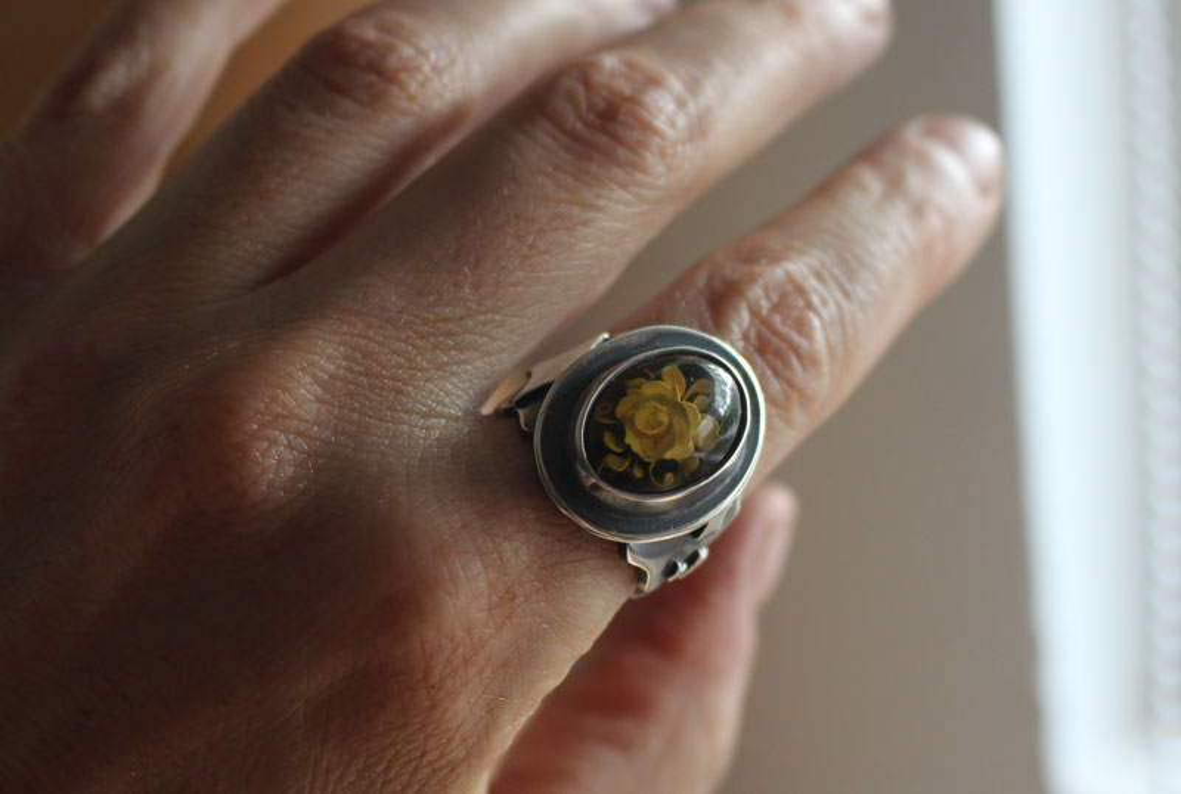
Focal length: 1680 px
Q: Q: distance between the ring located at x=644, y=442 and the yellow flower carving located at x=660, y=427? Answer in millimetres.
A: 2
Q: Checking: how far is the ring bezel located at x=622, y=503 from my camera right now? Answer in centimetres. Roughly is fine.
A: 15
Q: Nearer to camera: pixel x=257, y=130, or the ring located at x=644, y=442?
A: ring located at x=644, y=442
